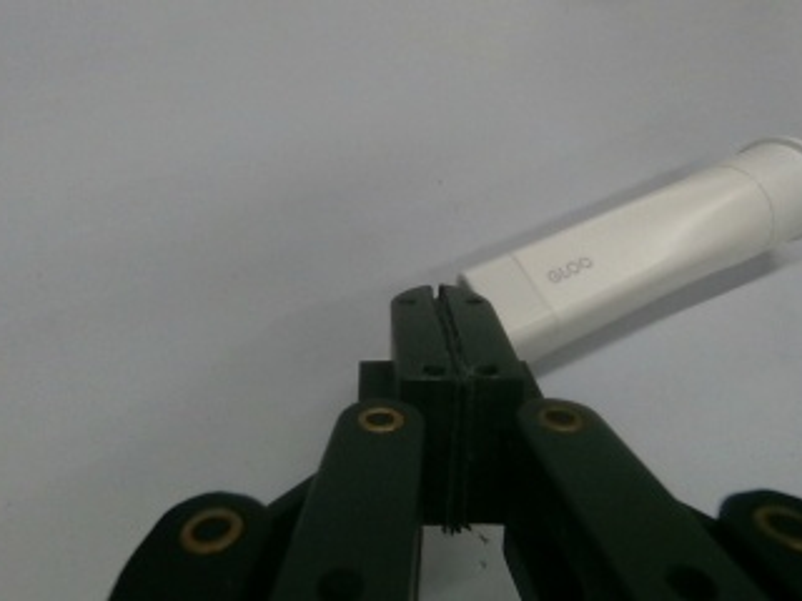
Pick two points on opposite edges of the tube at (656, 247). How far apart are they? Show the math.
Actual span ≈ 2.2 cm
Endpoints: (635, 200), (676, 289)
Span in pixels = √((676 - 635)² + (289 - 200)²) = 98 px
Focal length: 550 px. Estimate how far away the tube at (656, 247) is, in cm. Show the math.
Distance = focal length × actual span / span in pixels = 550 × 2.2 / 98 = 12.3 cm
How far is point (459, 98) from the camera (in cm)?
16.9
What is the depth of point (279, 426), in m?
0.116
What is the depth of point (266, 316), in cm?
12.9
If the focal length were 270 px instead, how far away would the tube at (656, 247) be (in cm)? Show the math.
Distance = focal length × actual span / span in pixels = 270 × 2.2 / 98 = 6.1 cm
